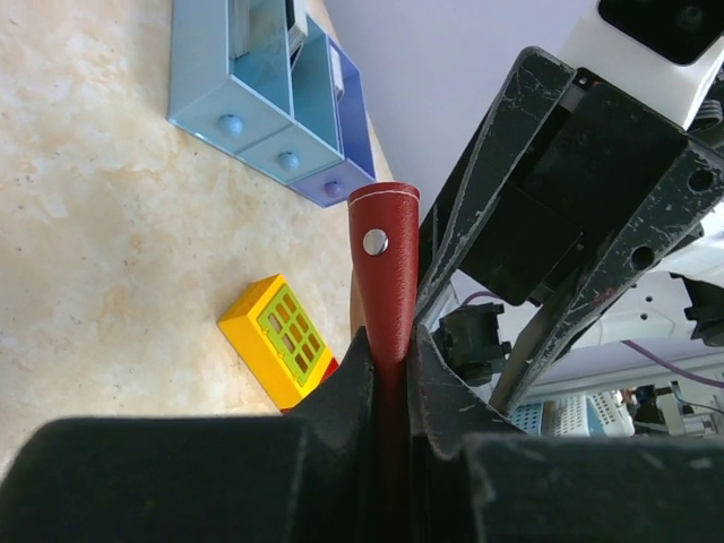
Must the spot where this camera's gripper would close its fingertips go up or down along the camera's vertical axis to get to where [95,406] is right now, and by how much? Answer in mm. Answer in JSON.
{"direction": "down", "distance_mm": 60}

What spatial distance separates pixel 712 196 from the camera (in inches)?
6.30

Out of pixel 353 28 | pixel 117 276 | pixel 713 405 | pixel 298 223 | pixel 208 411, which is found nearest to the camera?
pixel 117 276

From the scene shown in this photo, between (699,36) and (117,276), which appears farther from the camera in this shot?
(117,276)

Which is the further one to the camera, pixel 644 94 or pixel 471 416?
pixel 644 94

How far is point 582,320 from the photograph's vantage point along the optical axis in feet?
0.557

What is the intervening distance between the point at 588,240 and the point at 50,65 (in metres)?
0.352

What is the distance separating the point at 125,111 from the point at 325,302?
0.858ft

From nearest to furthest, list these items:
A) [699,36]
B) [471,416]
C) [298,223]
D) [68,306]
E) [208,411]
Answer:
[471,416] < [699,36] < [68,306] < [208,411] < [298,223]

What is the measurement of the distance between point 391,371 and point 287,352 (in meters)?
0.307

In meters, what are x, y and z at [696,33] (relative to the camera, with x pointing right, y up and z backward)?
(0.115, 0.082, -0.159)

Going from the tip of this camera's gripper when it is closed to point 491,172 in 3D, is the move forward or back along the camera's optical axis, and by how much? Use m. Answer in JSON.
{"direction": "forward", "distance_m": 0.029}

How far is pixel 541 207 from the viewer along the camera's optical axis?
0.627ft

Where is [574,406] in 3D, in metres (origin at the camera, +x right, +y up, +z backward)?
(0.382, -0.244, -0.853)

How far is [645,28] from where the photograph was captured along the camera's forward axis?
0.168 m

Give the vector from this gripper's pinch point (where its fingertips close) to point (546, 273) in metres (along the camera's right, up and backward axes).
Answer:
(0.066, 0.019, -0.049)

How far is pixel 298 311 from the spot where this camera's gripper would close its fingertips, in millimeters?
294

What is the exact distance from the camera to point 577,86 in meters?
0.176

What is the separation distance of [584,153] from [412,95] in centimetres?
66.8

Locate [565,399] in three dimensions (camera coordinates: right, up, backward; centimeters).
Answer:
(37.6, -23.7, -87.7)

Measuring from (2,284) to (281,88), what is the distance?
0.880 feet

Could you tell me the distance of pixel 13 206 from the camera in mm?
290

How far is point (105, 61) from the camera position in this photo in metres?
0.373

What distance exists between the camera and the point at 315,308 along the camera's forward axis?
52.0 centimetres

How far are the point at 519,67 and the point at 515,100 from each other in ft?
0.038

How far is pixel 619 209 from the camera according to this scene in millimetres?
178
